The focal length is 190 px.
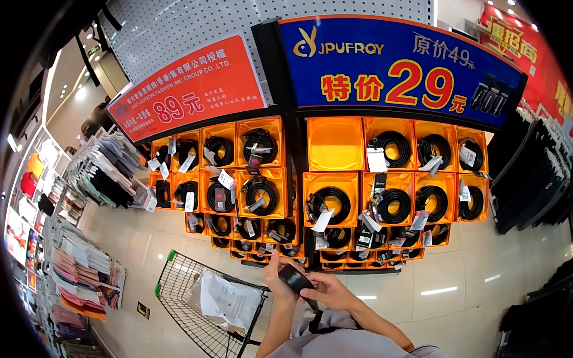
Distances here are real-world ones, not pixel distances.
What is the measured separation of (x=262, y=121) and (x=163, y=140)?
18.85 inches

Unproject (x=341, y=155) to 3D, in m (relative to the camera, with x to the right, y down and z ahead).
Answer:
(0.158, -0.068, 0.531)

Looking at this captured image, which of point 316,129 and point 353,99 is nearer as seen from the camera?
point 353,99

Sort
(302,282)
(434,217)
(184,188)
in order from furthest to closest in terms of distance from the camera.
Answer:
(184,188) → (434,217) → (302,282)

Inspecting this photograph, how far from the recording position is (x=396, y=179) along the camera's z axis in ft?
1.545

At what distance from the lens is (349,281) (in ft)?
4.466

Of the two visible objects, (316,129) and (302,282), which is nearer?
(302,282)

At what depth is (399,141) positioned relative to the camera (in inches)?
17.92

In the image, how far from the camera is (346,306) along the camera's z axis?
0.311 meters

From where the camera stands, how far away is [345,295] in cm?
32.2

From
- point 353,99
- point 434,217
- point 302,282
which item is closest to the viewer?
point 302,282

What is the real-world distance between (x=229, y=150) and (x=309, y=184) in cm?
27.3

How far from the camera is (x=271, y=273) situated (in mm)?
339

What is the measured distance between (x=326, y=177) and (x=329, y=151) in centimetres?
7.6

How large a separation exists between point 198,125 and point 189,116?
8.2 cm

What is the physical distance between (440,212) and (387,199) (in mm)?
188

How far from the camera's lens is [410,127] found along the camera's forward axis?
1.434 ft

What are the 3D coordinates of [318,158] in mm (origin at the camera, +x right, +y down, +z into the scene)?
(92, -59, 541)

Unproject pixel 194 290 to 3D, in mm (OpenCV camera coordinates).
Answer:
(-659, 765, 1061)

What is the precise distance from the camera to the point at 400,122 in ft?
1.451

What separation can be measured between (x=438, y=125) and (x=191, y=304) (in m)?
1.650

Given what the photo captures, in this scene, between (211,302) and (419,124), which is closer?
(419,124)

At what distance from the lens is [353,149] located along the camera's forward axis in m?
0.524
